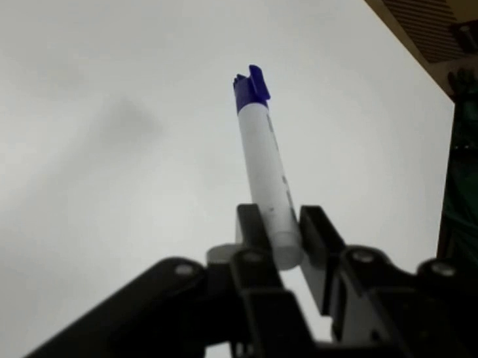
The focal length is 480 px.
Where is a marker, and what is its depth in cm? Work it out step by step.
Position in the image: (266, 153)
Edges: (246, 172), (282, 164)
Size in pixels = sqrt((282 - 246)^2 + (172 - 164)^2) = 37 px
True size ≈ 1.4 cm
Distance = focal length * true size / size in pixels = 480 * 1.4 / 37 = 18.2 cm
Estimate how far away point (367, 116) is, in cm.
50.1
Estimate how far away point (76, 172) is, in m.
0.271
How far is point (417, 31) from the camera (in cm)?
214.0
